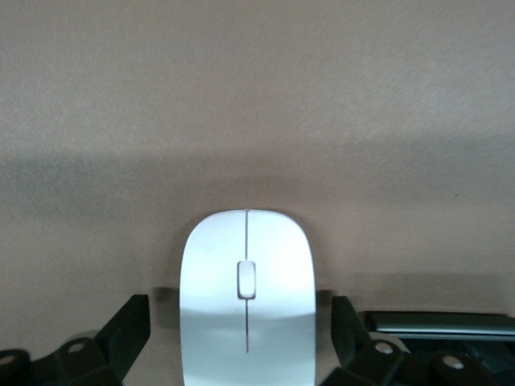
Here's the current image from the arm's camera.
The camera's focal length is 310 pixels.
> How far would my fingertips travel in a straight line to get to the mouse at (247, 307)? Round it.
approx. 5 cm
